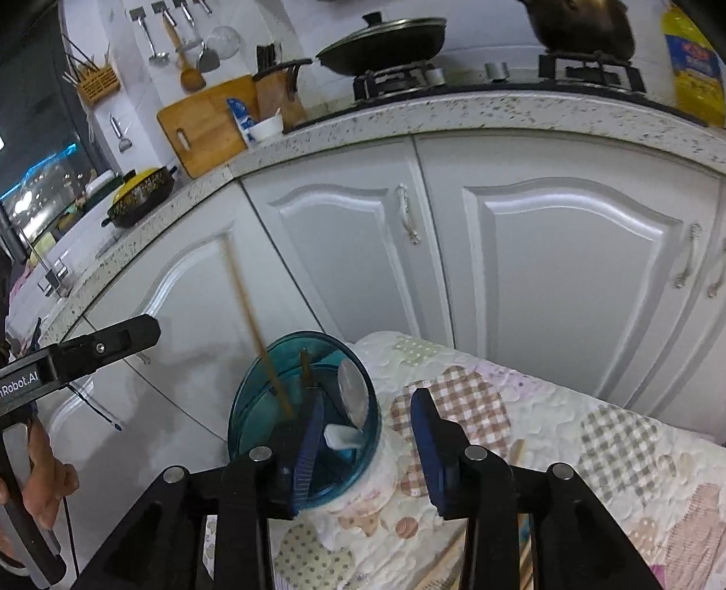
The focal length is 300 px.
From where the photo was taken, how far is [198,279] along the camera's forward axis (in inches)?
23.43

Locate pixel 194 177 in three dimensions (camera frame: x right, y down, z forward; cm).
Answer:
(-51.8, -37.7, 76.1)

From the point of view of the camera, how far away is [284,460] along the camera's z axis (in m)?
0.075

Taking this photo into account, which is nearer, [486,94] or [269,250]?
[486,94]

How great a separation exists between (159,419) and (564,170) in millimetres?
879

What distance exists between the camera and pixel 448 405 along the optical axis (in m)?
0.283

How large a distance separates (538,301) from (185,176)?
1045mm

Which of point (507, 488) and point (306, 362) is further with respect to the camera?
point (306, 362)

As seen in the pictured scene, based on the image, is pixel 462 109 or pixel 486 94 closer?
pixel 486 94

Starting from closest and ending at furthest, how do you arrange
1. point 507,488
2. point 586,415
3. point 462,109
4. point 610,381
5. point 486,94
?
1. point 507,488
2. point 586,415
3. point 486,94
4. point 462,109
5. point 610,381

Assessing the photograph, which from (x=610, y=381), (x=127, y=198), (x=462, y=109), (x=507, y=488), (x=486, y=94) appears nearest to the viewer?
(x=507, y=488)

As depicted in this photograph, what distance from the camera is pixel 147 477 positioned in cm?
47.8

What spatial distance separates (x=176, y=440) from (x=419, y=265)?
0.698 m

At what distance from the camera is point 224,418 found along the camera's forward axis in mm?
681

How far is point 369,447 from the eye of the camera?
160 mm

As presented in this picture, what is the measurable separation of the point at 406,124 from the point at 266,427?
0.375m

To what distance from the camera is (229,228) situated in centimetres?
64.0

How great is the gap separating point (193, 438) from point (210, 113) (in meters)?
0.977

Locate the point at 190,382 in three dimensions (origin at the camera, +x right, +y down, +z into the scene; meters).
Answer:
(-0.412, 0.199, 0.596)

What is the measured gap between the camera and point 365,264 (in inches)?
24.36

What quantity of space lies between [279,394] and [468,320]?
0.436m

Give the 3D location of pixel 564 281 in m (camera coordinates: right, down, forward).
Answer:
(0.308, -0.027, 0.377)

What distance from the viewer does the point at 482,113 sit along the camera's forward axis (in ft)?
0.895
